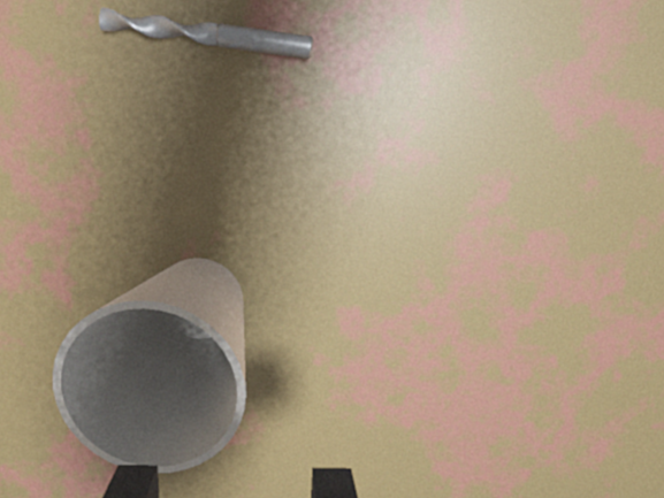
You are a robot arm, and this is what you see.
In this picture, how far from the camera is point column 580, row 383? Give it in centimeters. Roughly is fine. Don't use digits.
twenty-nine centimetres
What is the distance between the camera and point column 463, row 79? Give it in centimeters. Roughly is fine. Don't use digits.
twenty-four centimetres
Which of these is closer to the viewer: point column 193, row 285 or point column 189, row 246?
point column 193, row 285
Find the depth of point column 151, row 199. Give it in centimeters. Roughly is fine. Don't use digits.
twenty-four centimetres
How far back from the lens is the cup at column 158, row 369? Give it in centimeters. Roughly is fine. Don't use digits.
twenty-two centimetres
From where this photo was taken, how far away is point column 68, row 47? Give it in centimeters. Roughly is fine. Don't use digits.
twenty-two centimetres
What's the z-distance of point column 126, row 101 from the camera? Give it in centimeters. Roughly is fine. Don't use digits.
twenty-three centimetres
